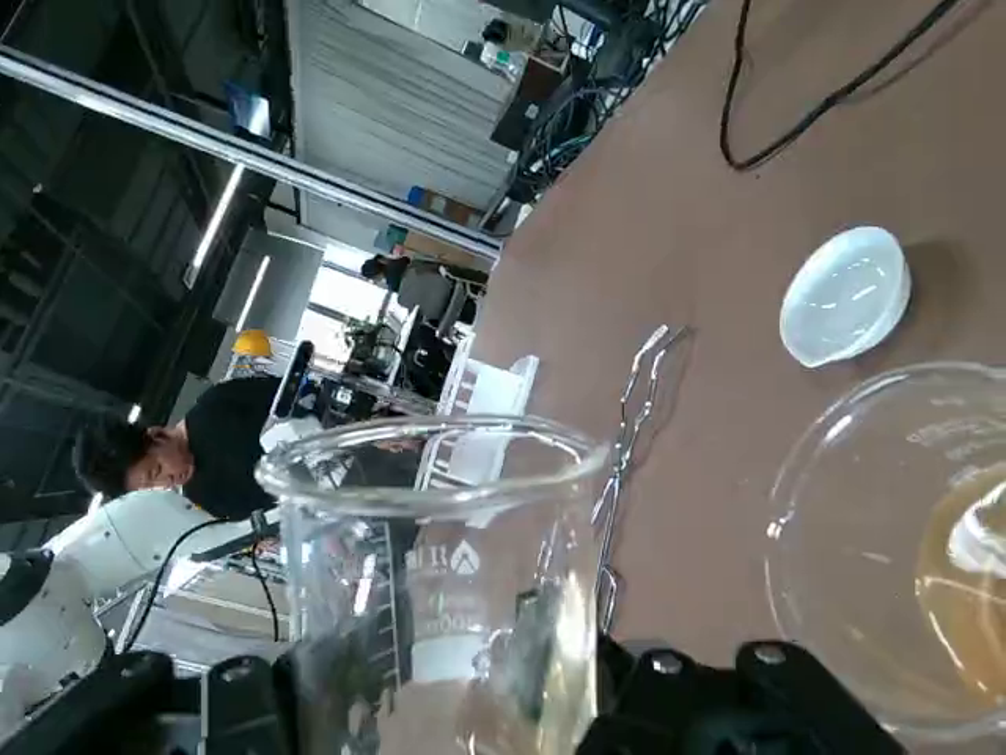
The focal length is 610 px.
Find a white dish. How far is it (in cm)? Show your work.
Position in the image: (851, 291)
Edges: (786, 345), (901, 253)
Span in pixels = √((901 − 786)² + (345 − 253)²) = 147 px
True span ≈ 6.2 cm
Distance from the camera = focal length × true span ÷ span in pixels = 610 × 6.2 ÷ 147 = 25.7 cm
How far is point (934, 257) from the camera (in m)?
0.27
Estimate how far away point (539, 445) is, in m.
0.14
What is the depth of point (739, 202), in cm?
44.0
